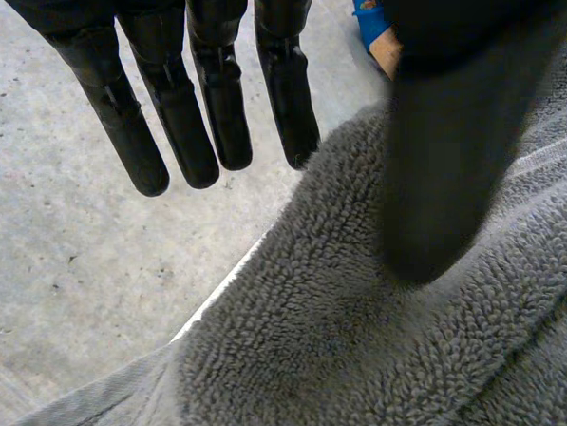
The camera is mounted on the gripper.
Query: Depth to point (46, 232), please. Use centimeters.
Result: About 45.8 cm
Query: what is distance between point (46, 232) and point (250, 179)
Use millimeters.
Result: About 350 mm
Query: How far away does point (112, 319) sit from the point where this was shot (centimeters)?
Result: About 46.7 cm
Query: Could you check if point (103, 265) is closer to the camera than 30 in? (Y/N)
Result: Y
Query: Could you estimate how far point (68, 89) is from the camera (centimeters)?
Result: About 54.7 cm
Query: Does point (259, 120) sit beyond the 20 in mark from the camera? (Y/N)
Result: Y
